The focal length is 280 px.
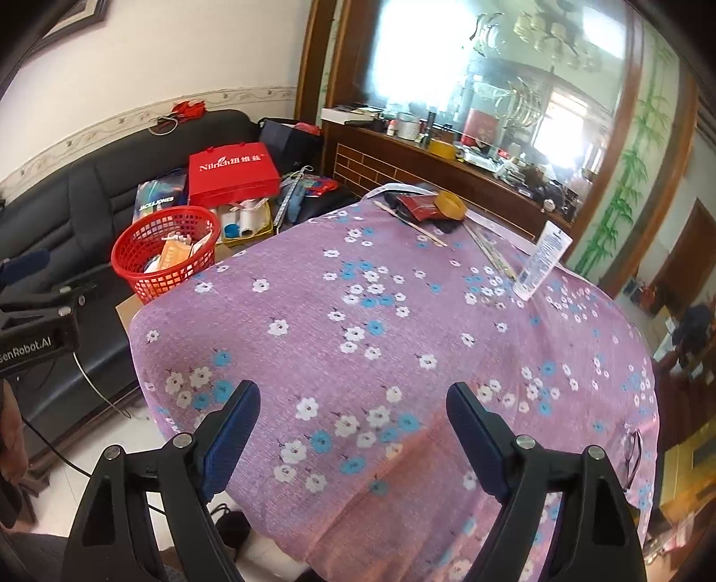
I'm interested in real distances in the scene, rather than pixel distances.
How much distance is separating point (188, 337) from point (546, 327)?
0.572m

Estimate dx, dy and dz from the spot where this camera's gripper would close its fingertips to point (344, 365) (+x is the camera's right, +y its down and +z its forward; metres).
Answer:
(-0.012, 0.029, 0.185)

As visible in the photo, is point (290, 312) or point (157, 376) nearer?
point (157, 376)

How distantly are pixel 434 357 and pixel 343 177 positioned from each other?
116.8cm

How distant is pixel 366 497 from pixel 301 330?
0.209 meters

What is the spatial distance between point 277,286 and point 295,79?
5.648 ft

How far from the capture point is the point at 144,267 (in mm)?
427

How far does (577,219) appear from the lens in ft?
2.194

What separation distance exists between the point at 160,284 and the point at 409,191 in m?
0.580

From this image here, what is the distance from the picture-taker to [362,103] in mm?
1150

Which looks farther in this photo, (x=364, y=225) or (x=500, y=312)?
(x=364, y=225)

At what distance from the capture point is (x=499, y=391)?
31.5 centimetres

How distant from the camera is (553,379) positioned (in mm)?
341

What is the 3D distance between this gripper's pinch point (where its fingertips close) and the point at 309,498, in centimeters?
15.3

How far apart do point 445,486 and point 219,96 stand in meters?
1.778

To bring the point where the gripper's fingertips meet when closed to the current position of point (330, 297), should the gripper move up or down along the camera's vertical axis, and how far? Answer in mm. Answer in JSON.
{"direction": "up", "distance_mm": 52}

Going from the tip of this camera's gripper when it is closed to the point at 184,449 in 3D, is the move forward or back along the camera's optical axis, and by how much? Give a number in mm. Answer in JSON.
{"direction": "back", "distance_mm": 66}

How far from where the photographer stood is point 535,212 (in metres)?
0.741

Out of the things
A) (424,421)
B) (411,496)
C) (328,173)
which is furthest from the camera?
(328,173)

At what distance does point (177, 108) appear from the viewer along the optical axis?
87.9 centimetres

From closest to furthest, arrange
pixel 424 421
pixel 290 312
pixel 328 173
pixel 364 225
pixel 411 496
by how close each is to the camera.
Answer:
pixel 411 496, pixel 424 421, pixel 290 312, pixel 364 225, pixel 328 173

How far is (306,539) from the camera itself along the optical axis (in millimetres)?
169

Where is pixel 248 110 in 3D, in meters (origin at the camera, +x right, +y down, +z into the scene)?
(-0.622, -1.173, 1.219)

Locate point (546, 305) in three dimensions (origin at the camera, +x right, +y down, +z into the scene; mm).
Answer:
(406, -9, 475)

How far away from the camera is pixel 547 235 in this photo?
0.394 meters

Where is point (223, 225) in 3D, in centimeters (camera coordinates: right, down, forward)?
(-47.4, -30.4, 88.9)

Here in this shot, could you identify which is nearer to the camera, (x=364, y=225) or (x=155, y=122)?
(x=364, y=225)
